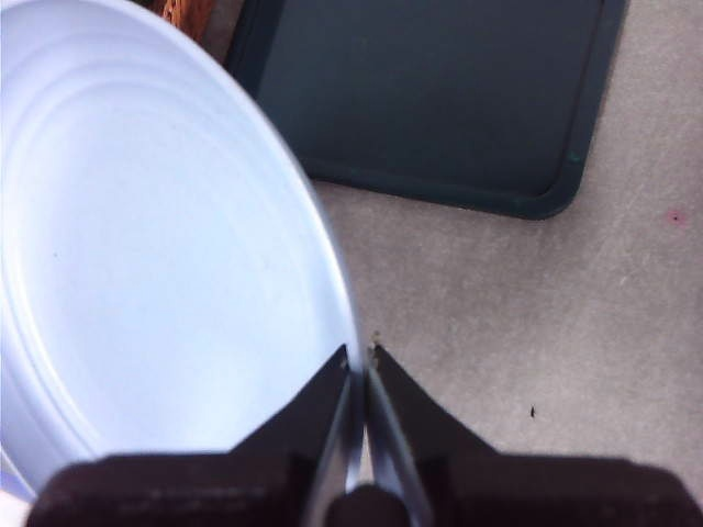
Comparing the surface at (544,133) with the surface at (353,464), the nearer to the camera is the surface at (353,464).
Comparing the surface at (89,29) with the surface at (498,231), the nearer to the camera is the surface at (89,29).
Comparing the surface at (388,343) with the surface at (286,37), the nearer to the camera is the surface at (388,343).
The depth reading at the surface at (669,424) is 26cm.
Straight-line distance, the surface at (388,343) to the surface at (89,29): 23cm.
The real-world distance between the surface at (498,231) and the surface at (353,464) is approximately 21cm.
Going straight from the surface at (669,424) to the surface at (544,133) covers 18cm.
